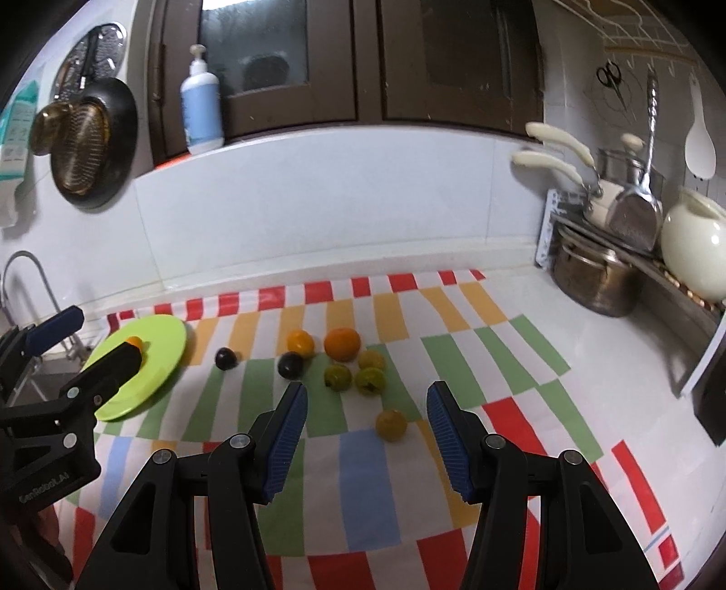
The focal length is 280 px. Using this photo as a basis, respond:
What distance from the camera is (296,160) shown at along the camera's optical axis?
1.122 ft

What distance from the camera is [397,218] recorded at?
1.385 feet

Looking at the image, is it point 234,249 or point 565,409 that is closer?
point 565,409

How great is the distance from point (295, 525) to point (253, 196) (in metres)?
0.398

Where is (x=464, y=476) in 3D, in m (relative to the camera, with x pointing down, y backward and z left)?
(0.046, -0.066, -0.028)

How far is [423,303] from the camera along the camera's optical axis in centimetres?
40.3

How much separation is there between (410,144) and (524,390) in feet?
1.186

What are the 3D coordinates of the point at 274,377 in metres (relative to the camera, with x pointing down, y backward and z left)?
(0.073, -0.295, 0.104)

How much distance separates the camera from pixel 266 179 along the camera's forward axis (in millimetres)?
347

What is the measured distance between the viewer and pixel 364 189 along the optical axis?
0.386 metres

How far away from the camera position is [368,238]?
43.2cm

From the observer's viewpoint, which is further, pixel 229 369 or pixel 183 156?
pixel 183 156

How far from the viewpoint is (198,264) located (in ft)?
1.289

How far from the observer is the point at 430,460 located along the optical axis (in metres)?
0.208

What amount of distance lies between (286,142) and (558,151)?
1.689 feet

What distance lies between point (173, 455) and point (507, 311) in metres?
0.411
